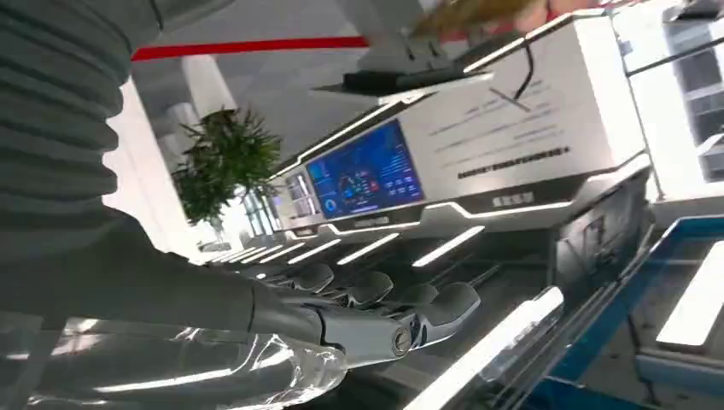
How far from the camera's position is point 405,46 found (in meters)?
0.987
